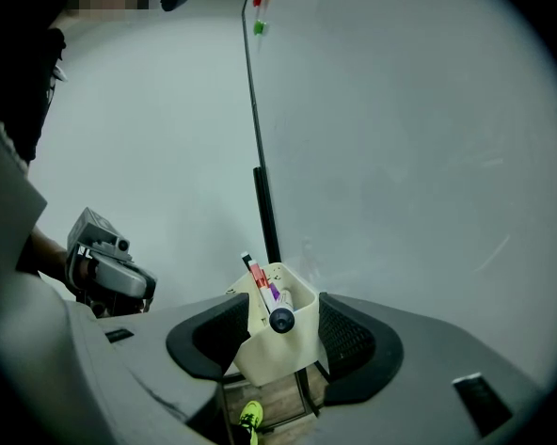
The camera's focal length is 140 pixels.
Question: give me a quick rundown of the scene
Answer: A gripper with black pads is at a white container of markers, next to a whiteboard. Off to the left, someone's hand is in a grey handheld device, and a bright yellow-green shoe shows on the floor below.

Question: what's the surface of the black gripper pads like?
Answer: Finely ribbed or textured

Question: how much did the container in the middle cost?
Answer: Can't tell its price from a photo.

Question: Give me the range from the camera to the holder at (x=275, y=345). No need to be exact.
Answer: around 0.12 m

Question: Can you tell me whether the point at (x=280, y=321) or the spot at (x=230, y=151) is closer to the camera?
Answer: the point at (x=280, y=321)

